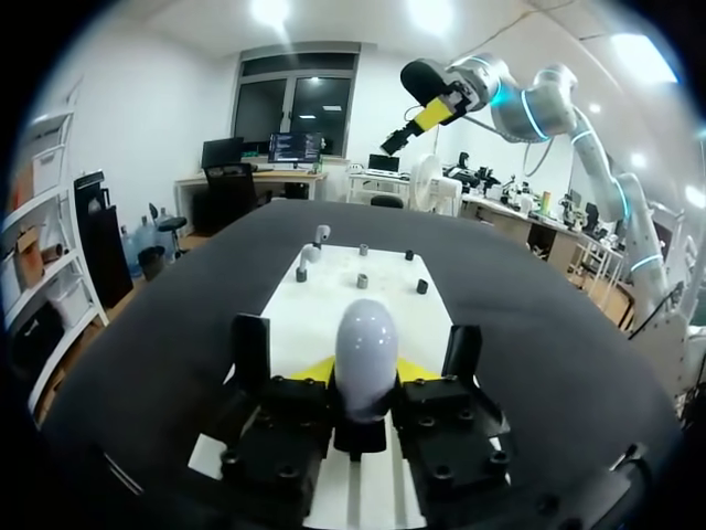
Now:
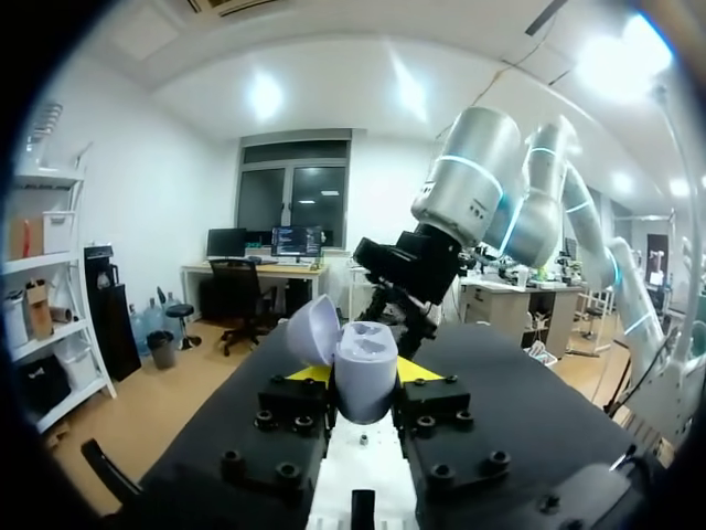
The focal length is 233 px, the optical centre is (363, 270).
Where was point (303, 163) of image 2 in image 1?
[307, 74]
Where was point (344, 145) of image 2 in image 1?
[352, 57]
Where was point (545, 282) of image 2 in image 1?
[547, 218]
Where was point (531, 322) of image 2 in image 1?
[529, 252]
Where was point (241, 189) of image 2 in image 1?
[238, 100]
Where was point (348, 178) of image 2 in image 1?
[353, 90]
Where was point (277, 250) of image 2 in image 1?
[274, 156]
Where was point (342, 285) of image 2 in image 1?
[339, 192]
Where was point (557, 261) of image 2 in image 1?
[561, 202]
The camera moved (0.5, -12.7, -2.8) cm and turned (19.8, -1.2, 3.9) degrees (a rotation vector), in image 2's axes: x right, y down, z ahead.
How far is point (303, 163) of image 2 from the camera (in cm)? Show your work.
Same point in image 1: (307, 74)
Lens distortion: too large to triangulate
Depth ≈ 288.3 cm
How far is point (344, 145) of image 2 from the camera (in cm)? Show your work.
Same point in image 1: (352, 57)
Lens distortion: too large to triangulate
Depth ≈ 283.1 cm
